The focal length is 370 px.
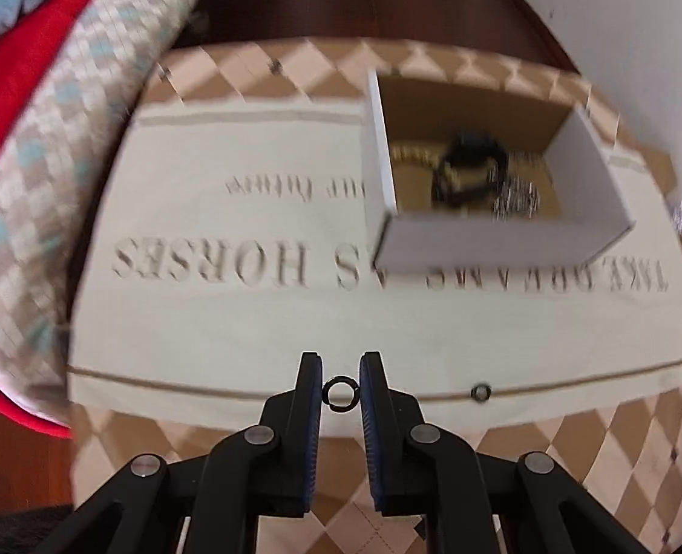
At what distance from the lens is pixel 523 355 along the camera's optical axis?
9.15 inches

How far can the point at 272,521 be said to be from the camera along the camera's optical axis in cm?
18.3

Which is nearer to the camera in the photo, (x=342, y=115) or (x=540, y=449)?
(x=540, y=449)

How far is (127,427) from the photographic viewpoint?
19.6 centimetres

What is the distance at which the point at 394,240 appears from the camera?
21.1 centimetres

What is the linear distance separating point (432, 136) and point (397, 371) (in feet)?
0.630

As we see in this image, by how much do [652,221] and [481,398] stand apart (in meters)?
0.290

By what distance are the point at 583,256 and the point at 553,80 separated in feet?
0.902

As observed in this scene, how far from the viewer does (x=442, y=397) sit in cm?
21.9

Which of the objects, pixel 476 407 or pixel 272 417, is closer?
pixel 272 417

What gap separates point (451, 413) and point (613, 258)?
210 millimetres

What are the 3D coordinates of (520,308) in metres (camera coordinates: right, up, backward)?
(0.129, -0.024, -0.246)

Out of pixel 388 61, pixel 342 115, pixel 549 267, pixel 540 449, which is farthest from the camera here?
pixel 388 61

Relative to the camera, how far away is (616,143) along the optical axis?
13.10 inches

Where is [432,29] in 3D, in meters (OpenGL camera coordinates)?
(0.347, 0.927, -1.140)

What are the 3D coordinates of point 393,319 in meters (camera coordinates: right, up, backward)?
(0.034, -0.027, -0.238)

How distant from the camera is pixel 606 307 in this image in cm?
25.0

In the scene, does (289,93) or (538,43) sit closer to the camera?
(289,93)

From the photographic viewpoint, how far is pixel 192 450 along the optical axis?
0.196 m

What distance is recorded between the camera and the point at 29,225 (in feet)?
0.816

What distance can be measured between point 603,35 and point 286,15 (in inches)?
45.44

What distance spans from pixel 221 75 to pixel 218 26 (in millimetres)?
1094

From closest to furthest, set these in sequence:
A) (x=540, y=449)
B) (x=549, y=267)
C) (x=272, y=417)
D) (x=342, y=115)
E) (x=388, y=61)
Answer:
(x=272, y=417)
(x=540, y=449)
(x=549, y=267)
(x=342, y=115)
(x=388, y=61)
